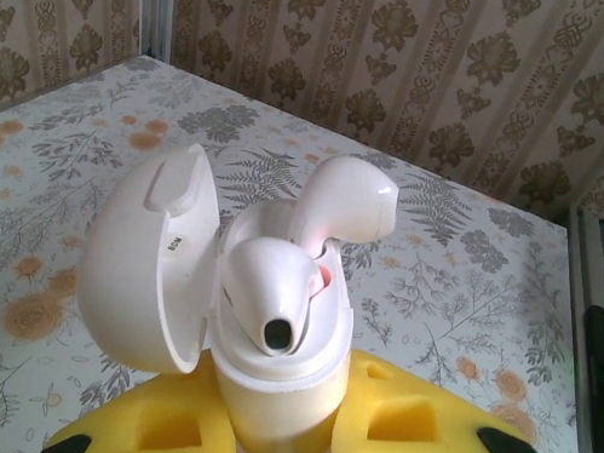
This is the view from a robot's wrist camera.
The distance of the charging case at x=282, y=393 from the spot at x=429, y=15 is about 67 cm.
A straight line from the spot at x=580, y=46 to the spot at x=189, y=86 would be 54 cm long.
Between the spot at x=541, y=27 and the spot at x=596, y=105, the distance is 12 cm.
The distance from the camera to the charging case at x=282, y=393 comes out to 7 cm.
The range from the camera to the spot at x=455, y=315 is 48 cm.
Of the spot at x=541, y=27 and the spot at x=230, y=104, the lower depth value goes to the spot at x=541, y=27.
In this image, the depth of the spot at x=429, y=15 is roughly 63 cm.
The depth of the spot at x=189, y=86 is 73 cm.
